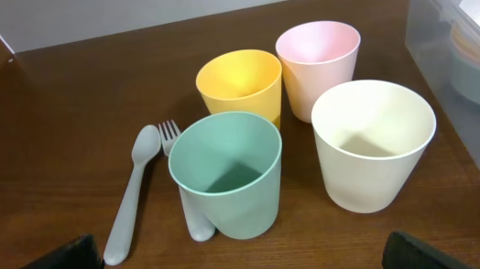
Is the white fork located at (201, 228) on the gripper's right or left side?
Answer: left
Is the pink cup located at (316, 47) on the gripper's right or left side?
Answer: right
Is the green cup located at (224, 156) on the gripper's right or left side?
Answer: left
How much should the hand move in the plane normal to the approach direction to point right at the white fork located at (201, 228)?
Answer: left by 37 millimetres; down by 103 millimetres
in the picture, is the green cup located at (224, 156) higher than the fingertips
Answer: yes
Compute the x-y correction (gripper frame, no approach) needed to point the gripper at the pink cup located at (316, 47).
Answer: right by 74 millimetres; up by 26 millimetres
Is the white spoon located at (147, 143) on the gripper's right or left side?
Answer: left
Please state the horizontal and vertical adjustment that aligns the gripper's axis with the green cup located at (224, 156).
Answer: left by 17 millimetres; down by 47 millimetres
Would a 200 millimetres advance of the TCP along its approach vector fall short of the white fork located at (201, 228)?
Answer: no
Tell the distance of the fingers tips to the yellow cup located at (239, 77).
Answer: 227 millimetres
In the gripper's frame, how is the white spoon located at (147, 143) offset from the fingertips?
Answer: left by 109 millimetres; down by 74 millimetres; forward by 228 millimetres
